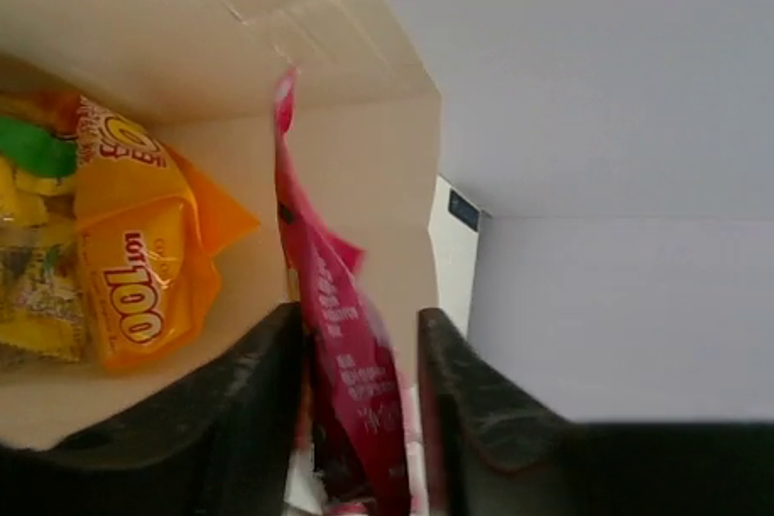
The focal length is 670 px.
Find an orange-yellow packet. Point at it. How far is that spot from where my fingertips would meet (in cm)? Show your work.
Where the fingertips would meet: pixel (358, 320), depth: about 14.9 cm
Orange-yellow packet: pixel (156, 220), depth: about 26.2 cm
Ahead = object depth - fingertip depth = 26.2 - 14.9 = 11.3 cm
Right of the fingertips: about -8.4 cm
Down from the fingertips: about -2.6 cm
Distance = sqrt(ahead^2 + right^2 + down^2) = sqrt(11.3^2 + (-8.4)^2 + (-2.6)^2) = 14.3 cm
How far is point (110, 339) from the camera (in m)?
0.258
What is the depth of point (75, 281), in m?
0.263
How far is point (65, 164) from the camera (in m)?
0.267
